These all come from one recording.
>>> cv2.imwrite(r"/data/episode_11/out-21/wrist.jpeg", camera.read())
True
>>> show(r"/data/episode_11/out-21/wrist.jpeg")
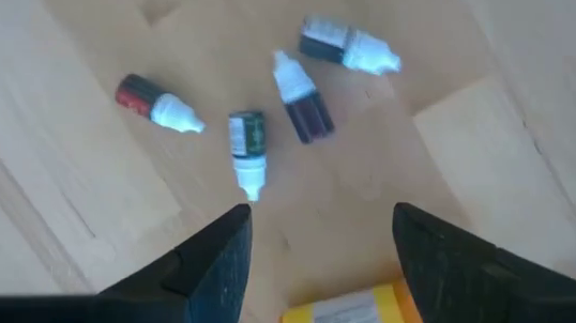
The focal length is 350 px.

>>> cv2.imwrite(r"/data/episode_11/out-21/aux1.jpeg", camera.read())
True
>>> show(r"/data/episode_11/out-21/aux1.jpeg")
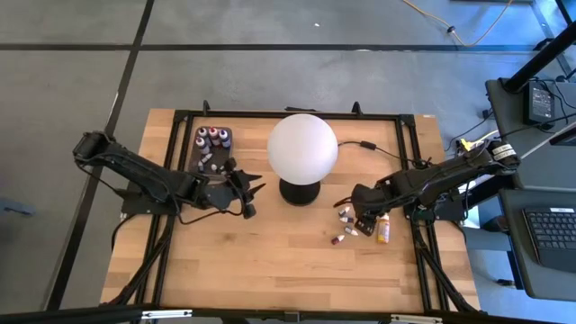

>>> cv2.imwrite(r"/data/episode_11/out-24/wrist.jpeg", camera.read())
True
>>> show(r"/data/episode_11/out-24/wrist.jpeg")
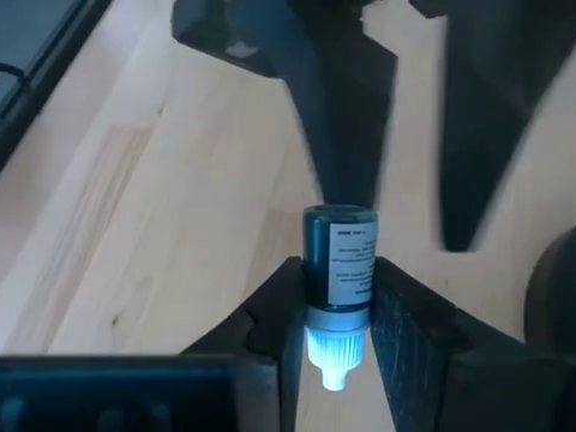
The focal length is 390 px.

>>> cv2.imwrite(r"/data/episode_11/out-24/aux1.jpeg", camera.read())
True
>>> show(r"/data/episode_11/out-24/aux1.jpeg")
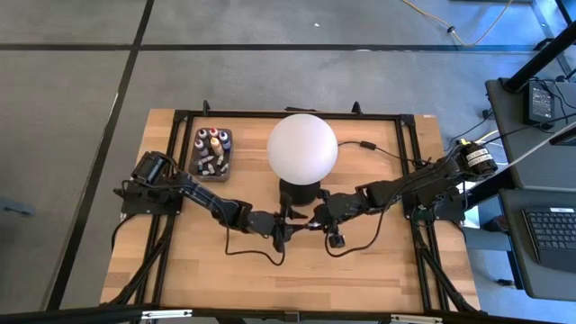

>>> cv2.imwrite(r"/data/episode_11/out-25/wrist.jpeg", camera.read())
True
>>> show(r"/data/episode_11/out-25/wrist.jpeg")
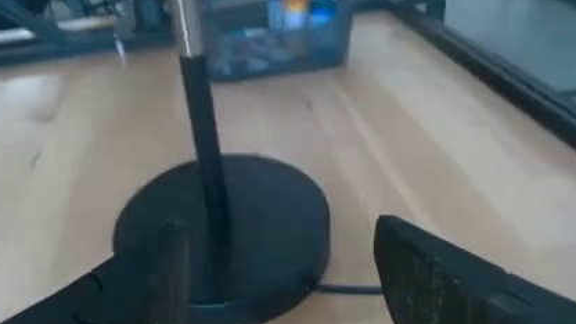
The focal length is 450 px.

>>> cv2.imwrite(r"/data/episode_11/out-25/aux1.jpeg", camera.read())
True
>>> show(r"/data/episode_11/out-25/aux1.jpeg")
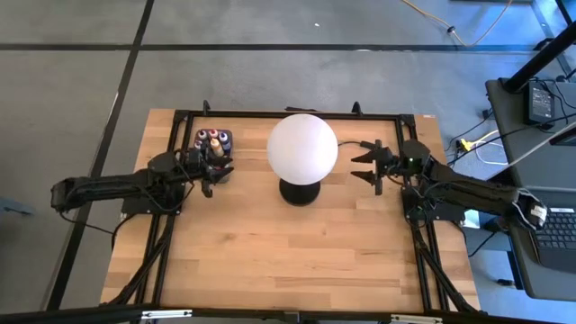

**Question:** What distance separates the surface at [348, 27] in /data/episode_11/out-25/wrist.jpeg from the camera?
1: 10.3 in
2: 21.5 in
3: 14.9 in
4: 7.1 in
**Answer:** 2

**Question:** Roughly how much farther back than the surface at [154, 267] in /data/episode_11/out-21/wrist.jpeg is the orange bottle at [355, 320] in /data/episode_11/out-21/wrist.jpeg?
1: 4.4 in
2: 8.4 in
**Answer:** 1

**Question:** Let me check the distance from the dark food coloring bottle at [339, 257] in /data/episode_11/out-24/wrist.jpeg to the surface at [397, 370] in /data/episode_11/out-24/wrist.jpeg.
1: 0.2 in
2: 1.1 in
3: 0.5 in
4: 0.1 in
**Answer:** 2

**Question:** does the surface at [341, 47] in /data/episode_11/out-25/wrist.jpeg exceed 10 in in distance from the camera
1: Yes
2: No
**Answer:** 1

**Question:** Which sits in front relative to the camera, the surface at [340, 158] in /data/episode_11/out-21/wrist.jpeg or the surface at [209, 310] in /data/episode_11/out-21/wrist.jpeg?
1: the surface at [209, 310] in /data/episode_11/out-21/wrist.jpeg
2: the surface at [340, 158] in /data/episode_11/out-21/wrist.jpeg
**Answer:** 1

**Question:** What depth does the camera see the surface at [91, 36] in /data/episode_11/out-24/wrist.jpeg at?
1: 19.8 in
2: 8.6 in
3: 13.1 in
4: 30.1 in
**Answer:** 3

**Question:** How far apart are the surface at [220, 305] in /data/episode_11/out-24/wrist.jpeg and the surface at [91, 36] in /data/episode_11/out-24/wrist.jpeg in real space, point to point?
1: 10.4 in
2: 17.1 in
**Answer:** 1

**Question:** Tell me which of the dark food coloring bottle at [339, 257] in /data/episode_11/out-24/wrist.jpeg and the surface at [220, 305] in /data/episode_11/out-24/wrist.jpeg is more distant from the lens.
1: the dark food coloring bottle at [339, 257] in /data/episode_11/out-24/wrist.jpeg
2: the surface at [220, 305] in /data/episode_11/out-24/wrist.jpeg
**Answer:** 2

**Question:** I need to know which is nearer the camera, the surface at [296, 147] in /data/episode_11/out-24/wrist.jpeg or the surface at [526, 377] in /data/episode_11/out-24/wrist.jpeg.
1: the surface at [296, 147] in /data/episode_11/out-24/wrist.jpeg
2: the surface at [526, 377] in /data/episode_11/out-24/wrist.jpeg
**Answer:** 2

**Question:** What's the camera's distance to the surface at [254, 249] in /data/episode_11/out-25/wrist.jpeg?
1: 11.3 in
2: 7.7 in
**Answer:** 1

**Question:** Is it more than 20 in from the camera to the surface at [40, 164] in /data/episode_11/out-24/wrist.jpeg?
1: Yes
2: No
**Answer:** 2

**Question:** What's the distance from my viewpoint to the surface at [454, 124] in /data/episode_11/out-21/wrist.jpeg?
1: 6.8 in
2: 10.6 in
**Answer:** 1

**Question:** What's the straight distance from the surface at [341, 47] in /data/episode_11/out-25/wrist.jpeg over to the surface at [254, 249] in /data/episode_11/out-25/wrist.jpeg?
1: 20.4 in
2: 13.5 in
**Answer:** 2

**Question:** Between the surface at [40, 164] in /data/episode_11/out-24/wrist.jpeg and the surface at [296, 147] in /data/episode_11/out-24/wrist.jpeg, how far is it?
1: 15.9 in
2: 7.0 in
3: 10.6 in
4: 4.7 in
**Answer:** 2

